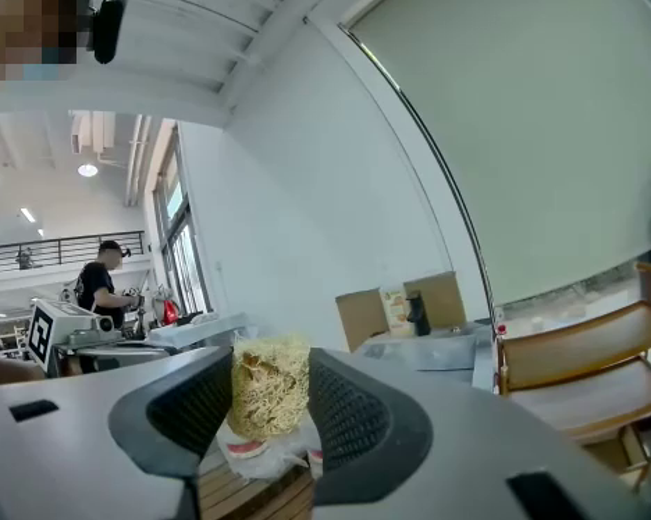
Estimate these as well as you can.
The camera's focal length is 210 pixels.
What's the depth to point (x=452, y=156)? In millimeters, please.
Roughly 919 millimeters.
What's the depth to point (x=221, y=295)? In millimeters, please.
Roughly 1999 millimeters.
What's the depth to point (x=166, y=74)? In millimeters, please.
Roughly 1034 millimeters.
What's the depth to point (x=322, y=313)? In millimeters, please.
Roughly 1258 millimeters.
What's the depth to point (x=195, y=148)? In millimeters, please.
Roughly 2059 millimeters.
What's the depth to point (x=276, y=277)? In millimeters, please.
Roughly 1467 millimeters.
